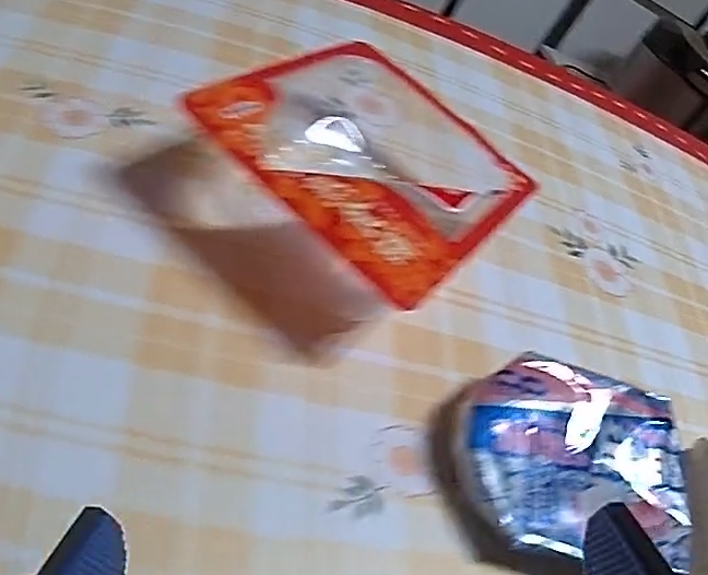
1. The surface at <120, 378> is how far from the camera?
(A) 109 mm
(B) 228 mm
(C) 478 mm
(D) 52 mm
(B) 228 mm
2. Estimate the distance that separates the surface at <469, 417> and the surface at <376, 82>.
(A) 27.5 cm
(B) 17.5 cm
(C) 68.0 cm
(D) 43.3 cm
(B) 17.5 cm
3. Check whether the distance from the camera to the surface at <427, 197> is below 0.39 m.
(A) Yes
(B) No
(A) Yes
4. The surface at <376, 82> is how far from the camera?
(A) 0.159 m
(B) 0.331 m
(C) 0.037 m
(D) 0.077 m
(B) 0.331 m
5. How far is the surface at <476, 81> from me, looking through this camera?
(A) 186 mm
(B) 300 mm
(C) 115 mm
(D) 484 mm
(D) 484 mm
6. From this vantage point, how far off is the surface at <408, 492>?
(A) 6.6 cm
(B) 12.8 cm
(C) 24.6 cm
(C) 24.6 cm
